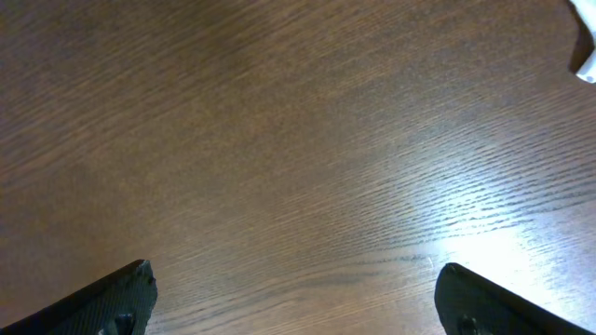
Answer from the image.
(1) distance camera point <449, 168>
Measure in centimetres. Number only.
Solution: 19.9
(2) What is the range offset of point <184, 319> behind point <137, 143> in centimetres? Number only.
Solution: 4.9
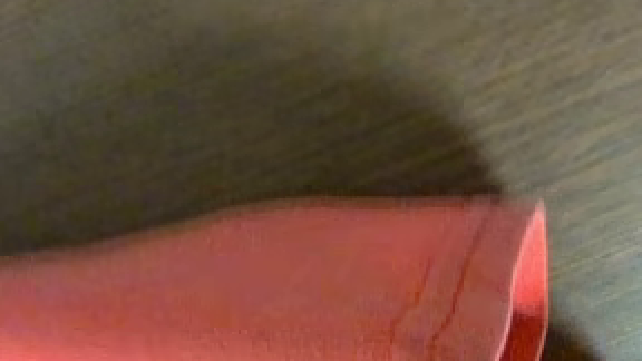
(3) distance camera point <259, 121>
Measure in centimetres. Number only.
Solution: 18.8
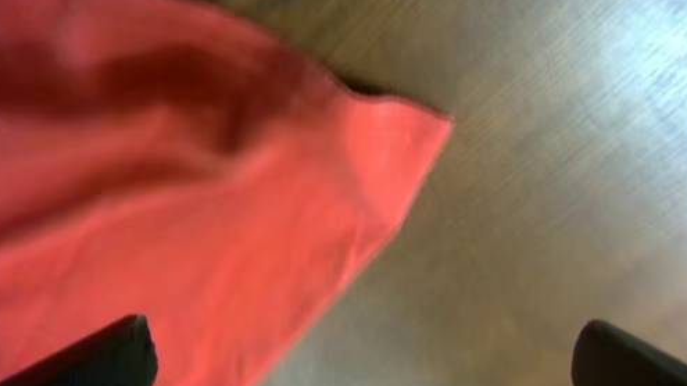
(4) distance camera point <140, 222>
Measure in centimetres. Number only.
Solution: 20.0
